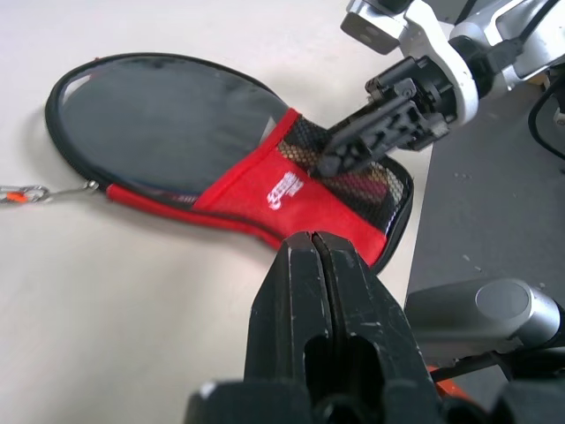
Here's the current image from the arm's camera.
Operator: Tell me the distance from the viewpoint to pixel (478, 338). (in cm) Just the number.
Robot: 38.5
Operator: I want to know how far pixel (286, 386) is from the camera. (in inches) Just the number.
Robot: 2.0
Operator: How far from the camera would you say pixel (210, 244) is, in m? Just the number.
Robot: 0.232
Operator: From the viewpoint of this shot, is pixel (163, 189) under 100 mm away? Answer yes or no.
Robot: No.
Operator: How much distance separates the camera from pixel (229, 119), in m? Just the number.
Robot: 0.291
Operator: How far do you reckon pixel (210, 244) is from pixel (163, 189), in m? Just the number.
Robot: 0.048
